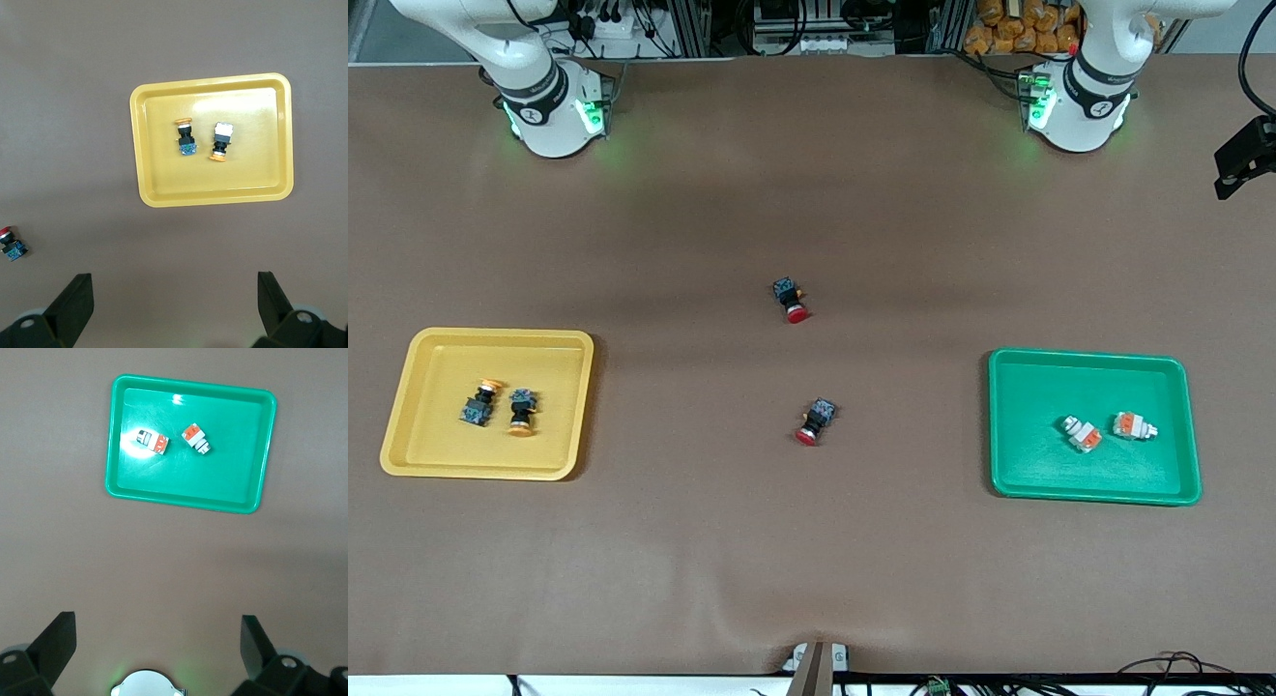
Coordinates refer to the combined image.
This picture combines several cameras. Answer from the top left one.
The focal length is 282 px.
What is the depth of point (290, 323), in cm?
10.1
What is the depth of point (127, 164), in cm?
63.9
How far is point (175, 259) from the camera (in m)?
0.666
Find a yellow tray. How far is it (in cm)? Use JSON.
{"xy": [250, 174], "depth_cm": 62.2}
